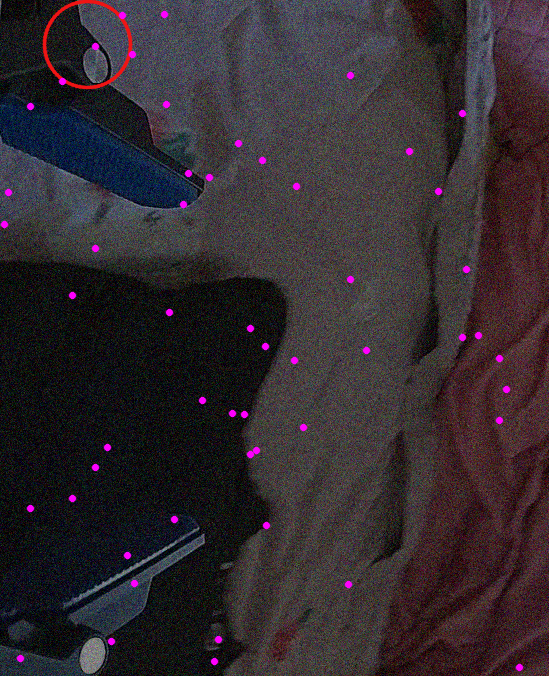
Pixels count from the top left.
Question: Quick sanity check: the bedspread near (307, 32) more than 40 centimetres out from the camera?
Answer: No

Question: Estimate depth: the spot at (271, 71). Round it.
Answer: Maybe 26 centimetres.

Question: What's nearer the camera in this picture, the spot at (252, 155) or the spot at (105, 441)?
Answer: The spot at (105, 441), it seems.

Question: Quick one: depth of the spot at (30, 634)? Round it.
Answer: Estimated at 6 centimetres.

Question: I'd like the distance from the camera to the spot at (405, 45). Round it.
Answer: About 34 centimetres.

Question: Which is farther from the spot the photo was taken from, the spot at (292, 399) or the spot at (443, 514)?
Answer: That would be the spot at (443, 514).

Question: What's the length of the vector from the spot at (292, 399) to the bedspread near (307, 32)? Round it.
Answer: Straight line: 25 centimetres.

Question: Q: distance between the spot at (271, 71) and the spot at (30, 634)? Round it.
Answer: approx 29 centimetres

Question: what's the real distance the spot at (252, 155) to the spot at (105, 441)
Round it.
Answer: The distance is about 17 centimetres.

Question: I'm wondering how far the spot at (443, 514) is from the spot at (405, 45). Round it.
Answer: I get 49 centimetres.

